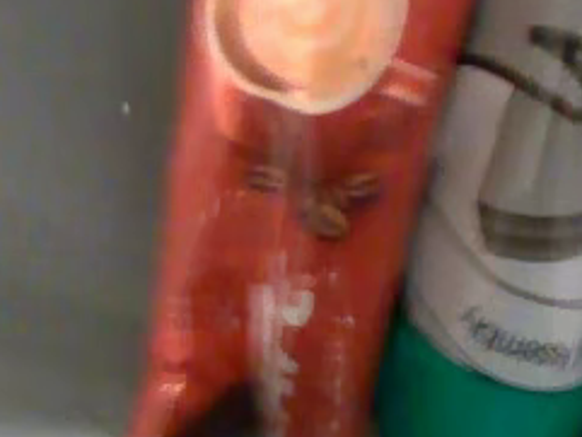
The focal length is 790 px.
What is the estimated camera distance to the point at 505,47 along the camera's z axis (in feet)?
0.27

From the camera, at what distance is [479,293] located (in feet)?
0.28

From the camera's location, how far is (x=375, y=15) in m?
0.08

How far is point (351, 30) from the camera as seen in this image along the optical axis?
0.262 feet

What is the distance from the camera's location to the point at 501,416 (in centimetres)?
8.7
